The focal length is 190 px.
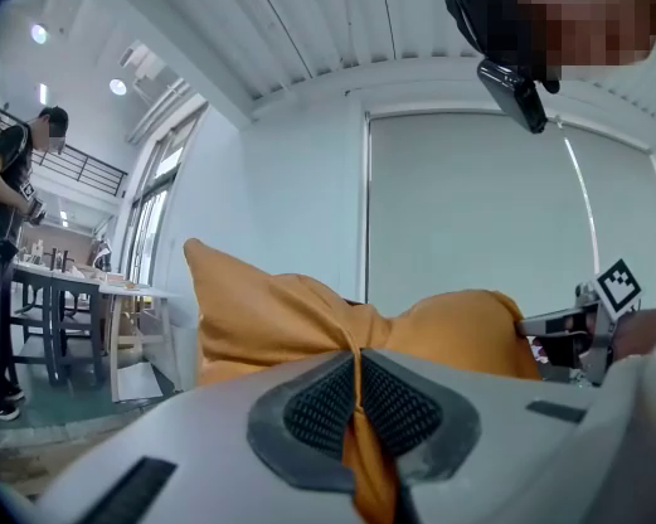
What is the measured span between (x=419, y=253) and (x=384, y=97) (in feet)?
4.232

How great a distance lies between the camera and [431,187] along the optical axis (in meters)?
1.085

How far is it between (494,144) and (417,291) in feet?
4.069

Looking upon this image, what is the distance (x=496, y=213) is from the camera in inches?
35.36

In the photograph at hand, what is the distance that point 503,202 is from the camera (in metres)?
0.885

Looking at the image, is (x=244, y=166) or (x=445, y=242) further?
(x=244, y=166)

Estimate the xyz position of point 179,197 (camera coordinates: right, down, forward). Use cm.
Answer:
(-184.7, -76.4, 200.1)

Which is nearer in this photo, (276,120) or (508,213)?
(508,213)

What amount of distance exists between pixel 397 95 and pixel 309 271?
1512 millimetres

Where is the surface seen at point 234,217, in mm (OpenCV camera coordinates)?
(-756, -352, 1458)

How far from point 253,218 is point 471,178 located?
5.129 feet

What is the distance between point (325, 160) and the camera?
1197 millimetres

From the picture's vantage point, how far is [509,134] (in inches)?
34.43

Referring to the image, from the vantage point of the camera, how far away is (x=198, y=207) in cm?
174.2

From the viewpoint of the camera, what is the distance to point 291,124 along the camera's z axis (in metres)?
1.412

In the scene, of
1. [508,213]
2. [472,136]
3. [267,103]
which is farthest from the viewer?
[267,103]

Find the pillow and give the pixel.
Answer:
(288,321)

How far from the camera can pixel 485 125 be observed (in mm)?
956
